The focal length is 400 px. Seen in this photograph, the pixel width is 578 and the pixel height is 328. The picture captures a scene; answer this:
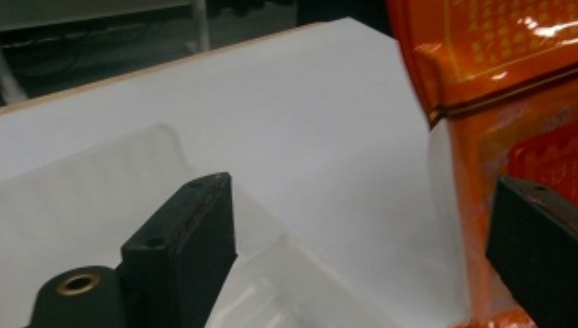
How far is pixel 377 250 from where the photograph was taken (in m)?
0.295

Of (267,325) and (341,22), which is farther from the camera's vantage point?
(341,22)

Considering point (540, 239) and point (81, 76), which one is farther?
point (81, 76)

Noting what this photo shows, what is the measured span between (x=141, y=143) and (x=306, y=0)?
1338 millimetres

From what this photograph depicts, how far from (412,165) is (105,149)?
0.261m

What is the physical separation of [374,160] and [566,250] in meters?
0.306

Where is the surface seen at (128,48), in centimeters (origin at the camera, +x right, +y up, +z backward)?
(-72.7, 52.7, -190.6)

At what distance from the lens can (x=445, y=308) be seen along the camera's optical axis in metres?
0.260

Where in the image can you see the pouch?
[577,77]

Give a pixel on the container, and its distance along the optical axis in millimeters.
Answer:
(74, 196), 229 millimeters

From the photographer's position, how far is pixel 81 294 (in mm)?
65

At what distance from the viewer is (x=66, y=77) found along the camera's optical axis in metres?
1.689

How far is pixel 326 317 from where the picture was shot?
0.821 feet

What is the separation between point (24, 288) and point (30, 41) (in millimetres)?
1939

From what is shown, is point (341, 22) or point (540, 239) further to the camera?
point (341, 22)

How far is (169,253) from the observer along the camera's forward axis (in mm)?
69

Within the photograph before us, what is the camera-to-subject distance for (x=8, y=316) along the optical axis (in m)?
0.234

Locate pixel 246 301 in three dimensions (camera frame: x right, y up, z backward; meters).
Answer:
(-0.027, -0.088, -0.255)

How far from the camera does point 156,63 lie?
180.8 centimetres
